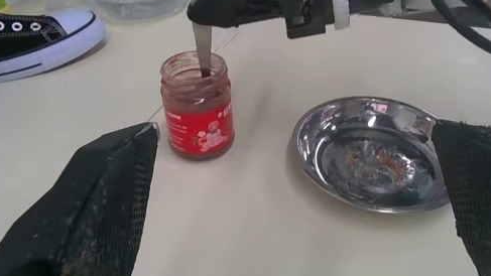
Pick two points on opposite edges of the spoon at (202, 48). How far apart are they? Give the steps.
Real span ≈ 3.6 cm
Opposite edges: (202, 25), (202, 73)
Span in the image = 73 - 25 = 48 px
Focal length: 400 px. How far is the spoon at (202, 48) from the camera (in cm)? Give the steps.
Depth = focal length · real span / span in the image = 400 · 3.6 / 48 = 30.0 cm
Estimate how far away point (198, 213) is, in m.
0.289
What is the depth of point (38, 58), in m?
0.449
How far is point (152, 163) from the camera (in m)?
0.098
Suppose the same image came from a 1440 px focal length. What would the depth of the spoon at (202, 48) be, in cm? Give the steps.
Depth = focal length · real span / span in the image = 1440 · 3.6 / 48 = 108.0 cm
